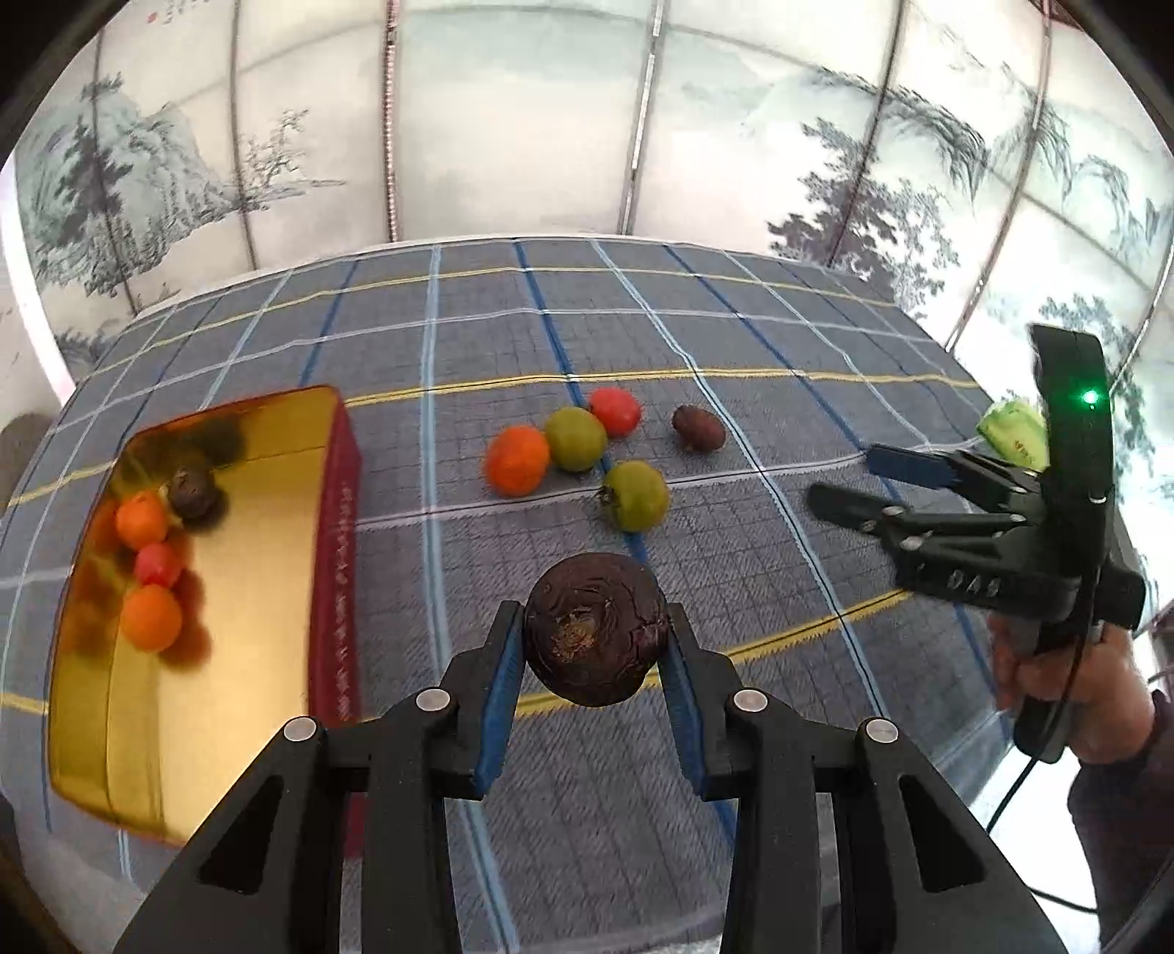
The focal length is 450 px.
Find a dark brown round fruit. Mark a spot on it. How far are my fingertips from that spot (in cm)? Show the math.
Where the fingertips would meet: at (588, 614), depth ≈ 13.1 cm
Dark brown round fruit: at (596, 646), depth ≈ 9.4 cm
Forward = object depth - fingertip depth = 9.4 - 13.1 = -3.7 cm
Right of the fingertips ≈ 0.2 cm
Down from the fingertips ≈ -0.2 cm
Distance = √(forward² + right² + down²) = √((-3.7)² + 0.2² + (-0.2)²) = 3.7 cm
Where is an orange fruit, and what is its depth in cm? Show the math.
Position in the image: (516, 461)
Opposite edges: (493, 490), (541, 431)
Apparent size = √((541 - 493)² + (490 - 431)²) = 76 px
Actual size ≈ 3.9 cm
Distance from the camera = focal length · actual size / apparent size = 450 · 3.9 / 76 = 23.1 cm
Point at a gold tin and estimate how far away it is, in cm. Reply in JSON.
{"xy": [243, 514], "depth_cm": 20.8}
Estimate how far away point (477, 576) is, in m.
0.207
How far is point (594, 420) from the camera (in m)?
0.244
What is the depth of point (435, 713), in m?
0.069
